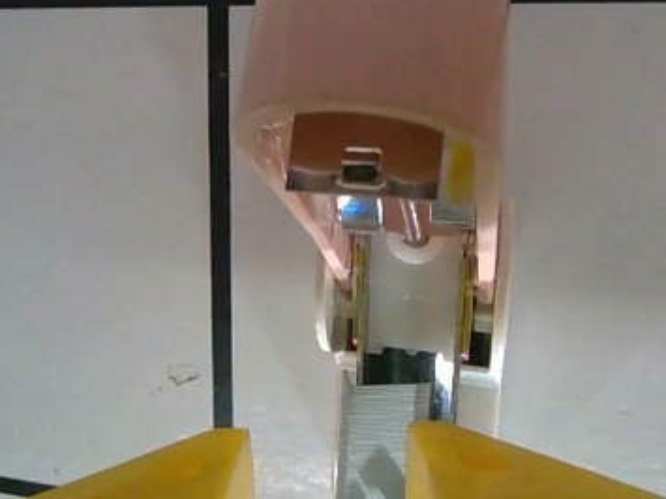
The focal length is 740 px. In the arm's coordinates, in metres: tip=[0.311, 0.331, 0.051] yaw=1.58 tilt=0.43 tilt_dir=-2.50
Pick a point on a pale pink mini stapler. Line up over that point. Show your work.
Pale pink mini stapler: at (368, 53)
Where the gripper would land: (359, 404)
Error right in the picture ≈ 0.012 m
Error up in the picture ≈ 0.048 m
Picture right, in the arm's axes = (cos(yaw), sin(yaw)) = (cos(1.58), sin(1.58)) = (-0.009, 1.000)
Picture up, in the arm's axes = (-sin(yaw), cos(yaw)) = (-1.000, -0.009)
Move = error right × picture right + error up × picture up = 0.012 × (-0.009, 1.000) + 0.048 × (-1.000, -0.009) = (-0.048, 0.012) m
Target = tip + move = (0.311, 0.331) + (-0.048, 0.012) = (0.263, 0.343) m
Length of the move = √((-0.048)² + 0.012²) = 0.049 m
Lined up before moving (within 0.02 m)? 0.049 ≥ 0.02, so no
